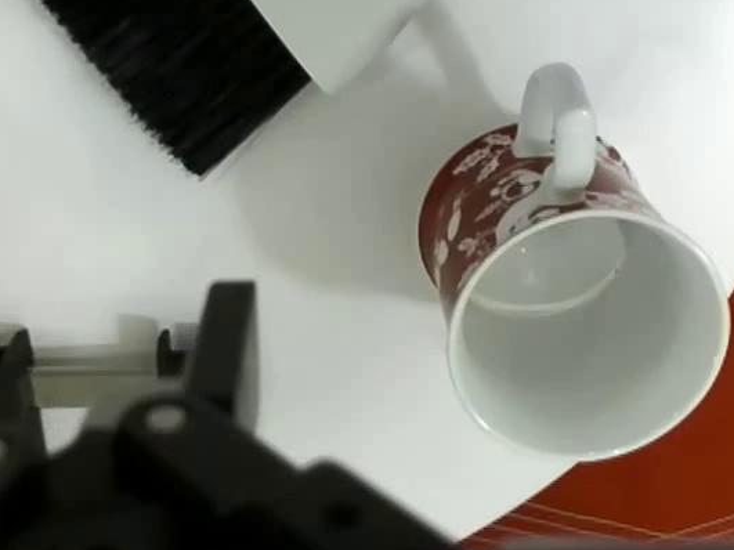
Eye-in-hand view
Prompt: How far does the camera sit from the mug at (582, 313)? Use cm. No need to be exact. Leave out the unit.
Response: 42

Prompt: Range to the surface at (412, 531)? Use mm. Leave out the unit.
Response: 91

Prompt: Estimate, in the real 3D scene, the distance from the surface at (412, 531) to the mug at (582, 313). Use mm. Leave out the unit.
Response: 344

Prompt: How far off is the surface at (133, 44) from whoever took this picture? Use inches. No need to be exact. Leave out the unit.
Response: 14

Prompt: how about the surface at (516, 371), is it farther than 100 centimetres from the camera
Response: no

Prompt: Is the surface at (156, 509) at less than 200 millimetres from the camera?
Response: yes

